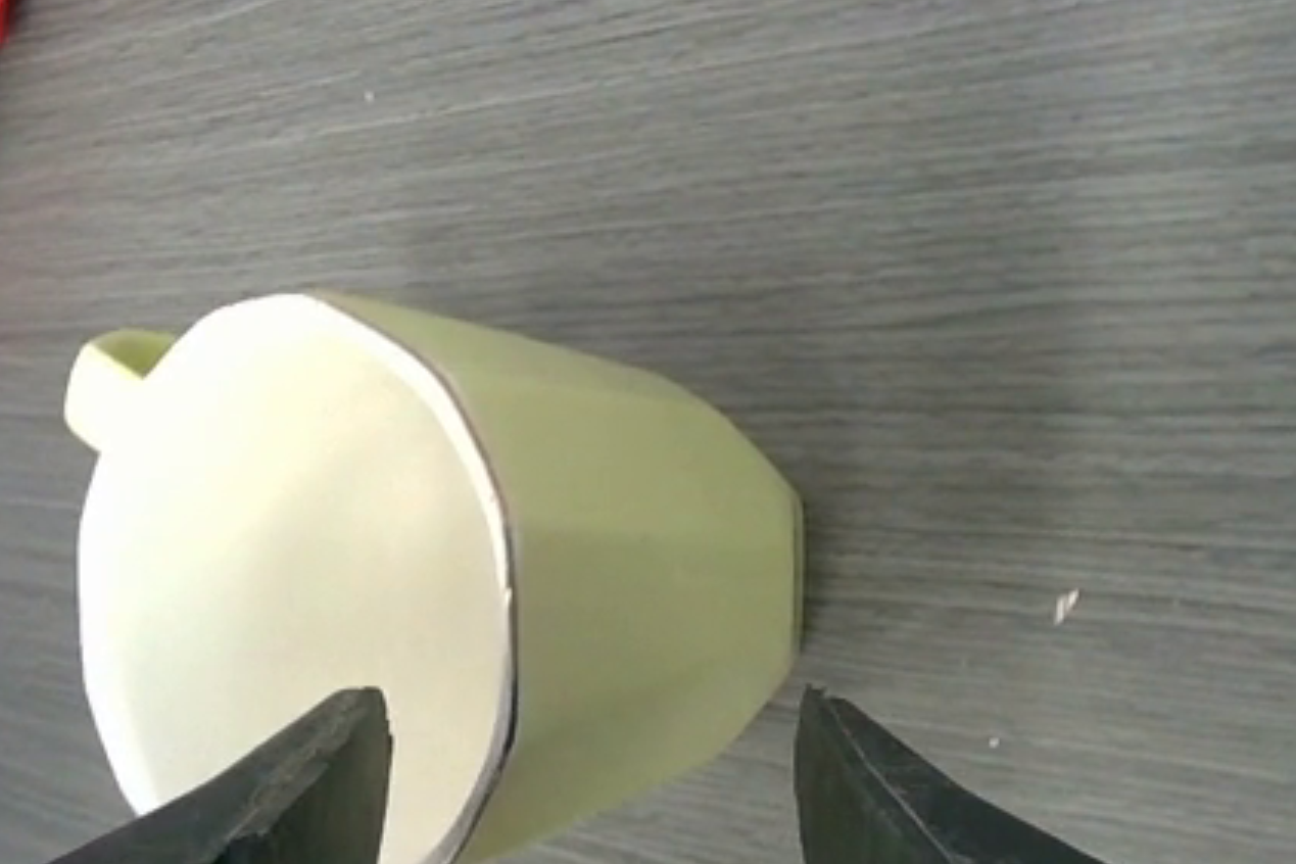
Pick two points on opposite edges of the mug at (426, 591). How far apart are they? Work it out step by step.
True size ≈ 12.0 cm
Opposite edges: (82, 615), (797, 567)
Size in the image = √((797 − 82)² + (615 − 567)²) = 717 px
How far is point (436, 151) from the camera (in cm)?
28.2
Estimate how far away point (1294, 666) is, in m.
0.19
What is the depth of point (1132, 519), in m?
0.20
